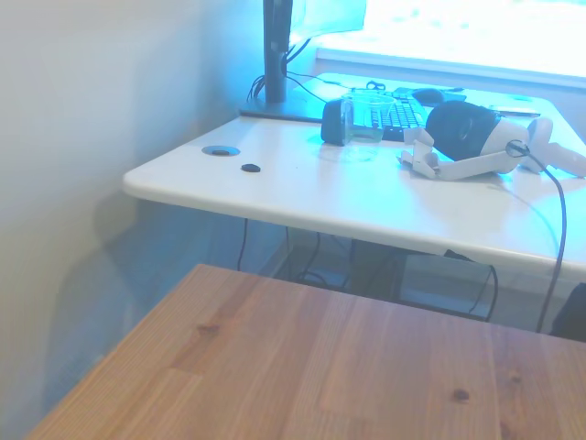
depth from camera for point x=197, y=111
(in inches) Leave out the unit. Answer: 49.6
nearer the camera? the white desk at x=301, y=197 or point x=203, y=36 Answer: white desk at x=301, y=197
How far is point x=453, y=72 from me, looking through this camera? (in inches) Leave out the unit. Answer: 85.7
